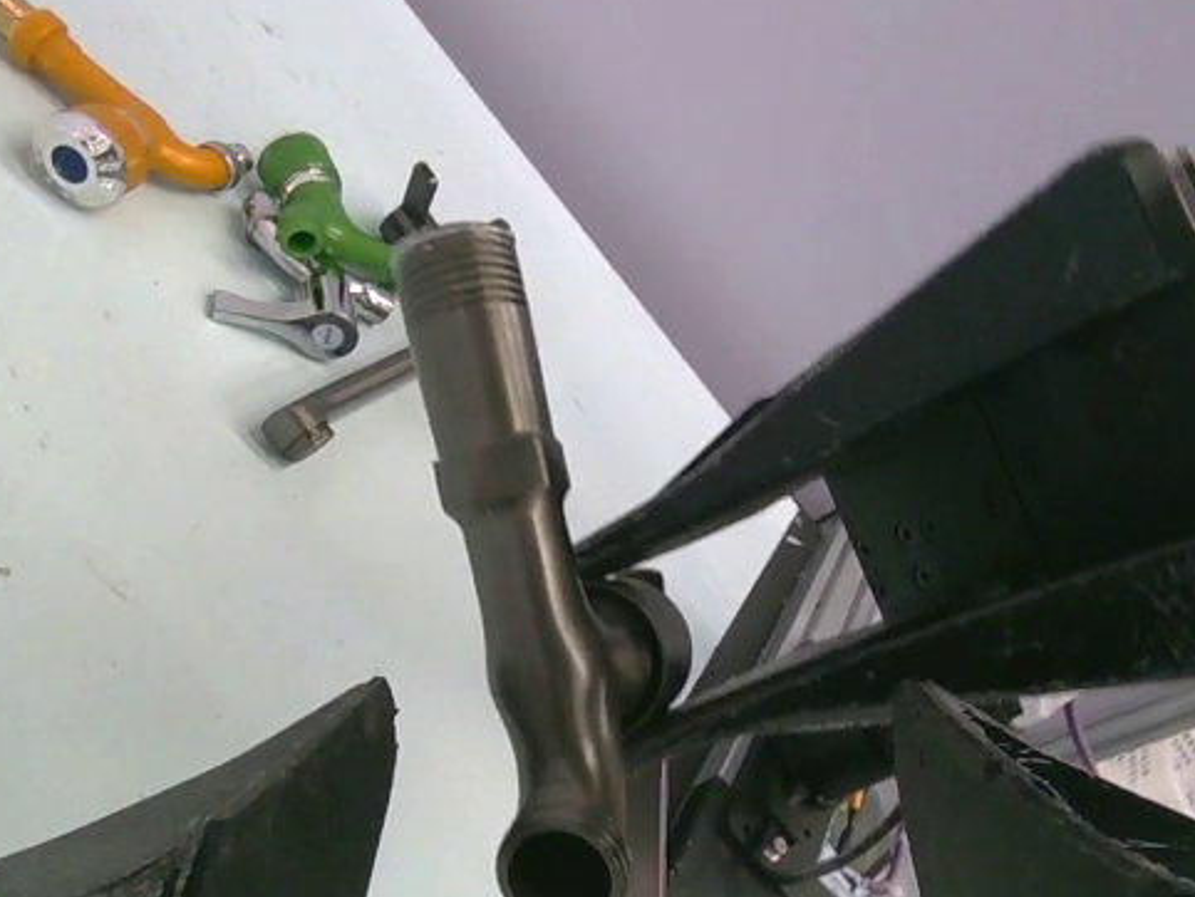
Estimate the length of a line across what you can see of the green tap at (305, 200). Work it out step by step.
Real span ≈ 7.7 cm
Endpoints: (269, 144), (352, 273)
Span in the image = √((352 - 269)² + (273 - 144)²) = 153 px
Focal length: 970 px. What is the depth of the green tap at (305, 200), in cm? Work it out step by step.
Depth = focal length · real span / span in the image = 970 · 7.7 / 153 = 48.8 cm
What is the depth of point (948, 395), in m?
0.153
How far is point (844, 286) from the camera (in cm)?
75.4
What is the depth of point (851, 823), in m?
0.621
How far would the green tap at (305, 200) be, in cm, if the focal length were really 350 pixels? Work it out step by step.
Depth = focal length · real span / span in the image = 350 · 7.7 / 153 = 17.6 cm
